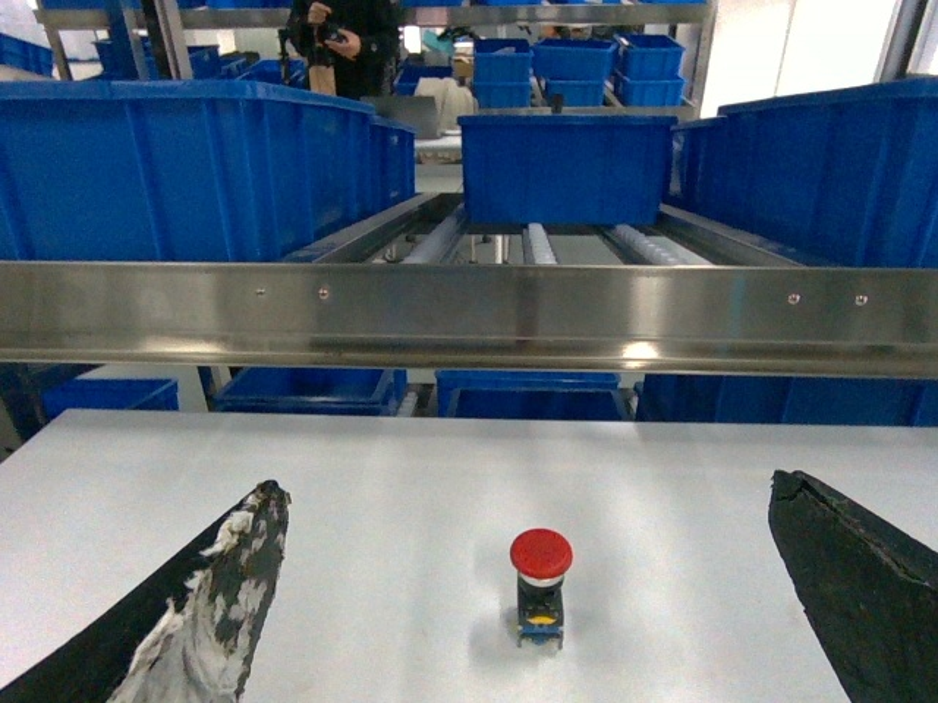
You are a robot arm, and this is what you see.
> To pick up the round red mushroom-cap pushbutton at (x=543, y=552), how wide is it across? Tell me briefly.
1.5 inches wide.
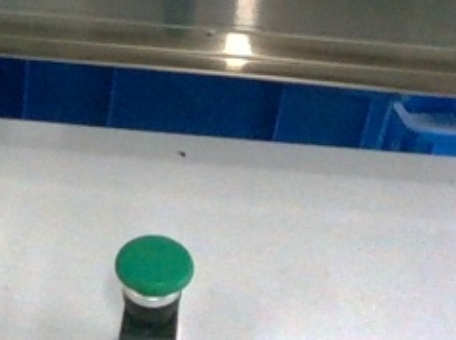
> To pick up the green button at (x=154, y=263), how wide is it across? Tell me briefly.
1.5 inches wide.
